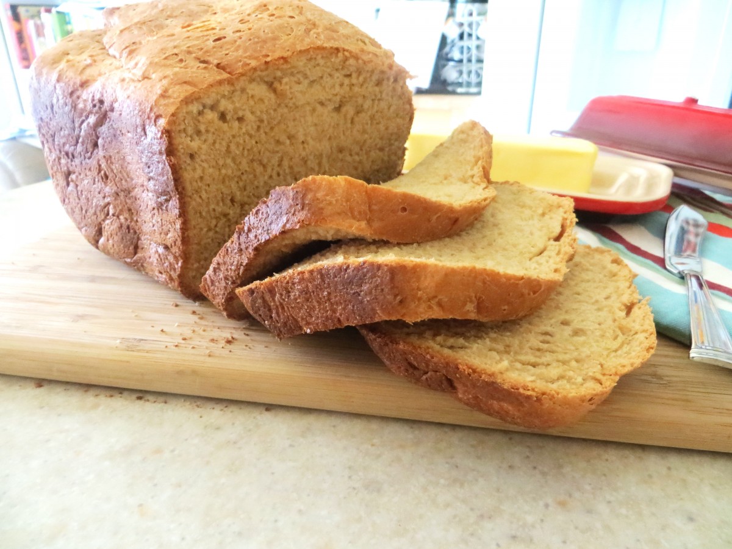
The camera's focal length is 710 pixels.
Q1. What is the true 3D distance from the bread slice seen at column 427, row 273 to the stick of butter seen at column 526, row 160 in cm?
A1. Around 20.5 centimeters.

Q2. Which object lies further away from the lens, the stick of butter seen at column 526, row 160 or the bread slice seen at column 427, row 273?
A2. It's the stick of butter.

